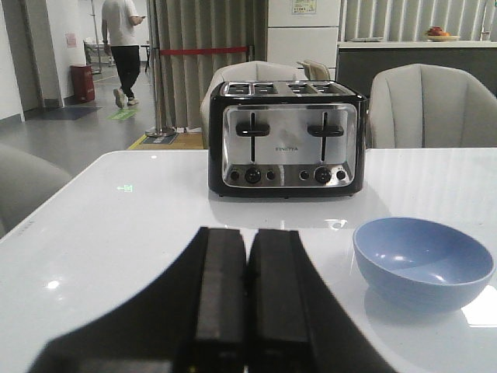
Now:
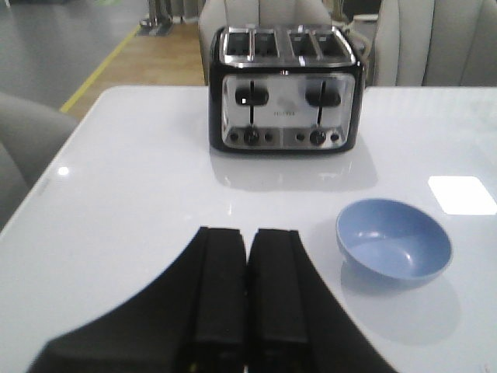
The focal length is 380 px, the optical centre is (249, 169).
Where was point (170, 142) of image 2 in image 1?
[166, 189]
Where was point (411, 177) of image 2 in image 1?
[430, 214]
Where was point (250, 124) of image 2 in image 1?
[251, 162]
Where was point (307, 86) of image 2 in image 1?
[308, 118]
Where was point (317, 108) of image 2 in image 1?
[320, 142]
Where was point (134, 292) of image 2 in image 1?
hidden
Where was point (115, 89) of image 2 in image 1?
[114, 152]
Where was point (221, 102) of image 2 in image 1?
[222, 138]
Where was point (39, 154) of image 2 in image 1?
[25, 204]
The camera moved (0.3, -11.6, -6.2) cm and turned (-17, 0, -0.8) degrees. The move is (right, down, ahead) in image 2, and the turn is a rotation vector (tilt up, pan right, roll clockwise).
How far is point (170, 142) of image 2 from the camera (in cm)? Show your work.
Match in image 1: (166, 189)
Lens distortion: small
Without the rotation = (166, 189) rotated by (17, 0, 0.8) degrees = (164, 73)
Disparity in y = 73 - 142 = -69 px
Pixels from centre = 73 - 169 = -96 px
Depth = (focal length × move down - pixels from centre × move ahead) / disparity = (380 × (-11.6) - (-96) × (-6.2)) / (-69) = (-4408 - 595.2) / (-69) = -5003.2 / (-69) = 72.5 cm
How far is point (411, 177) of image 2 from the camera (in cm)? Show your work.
Match in image 1: (430, 214)
Lens distortion: small
Without the rotation = (430, 214) rotated by (17, 0, 0.8) degrees = (432, 103)
Disparity in y = 103 - 177 = -74 px
Pixels from centre = 103 - 169 = -66 px
Depth = (focal length × move down - pixels from centre × move ahead) / disparity = (380 × (-11.6) - (-66) × (-6.2)) / (-74) = (-4408 - 409.2) / (-74) = -4817.2 / (-74) = 65.1 cm
